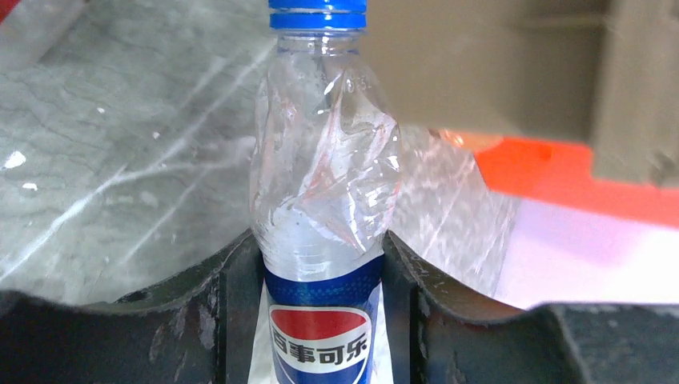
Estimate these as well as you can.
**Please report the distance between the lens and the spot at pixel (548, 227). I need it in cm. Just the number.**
78.9

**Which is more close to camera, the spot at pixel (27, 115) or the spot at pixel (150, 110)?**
spot at pixel (27, 115)

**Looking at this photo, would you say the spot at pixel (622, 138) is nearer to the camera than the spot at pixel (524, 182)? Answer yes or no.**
yes

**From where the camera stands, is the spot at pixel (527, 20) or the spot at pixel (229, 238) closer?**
spot at pixel (527, 20)

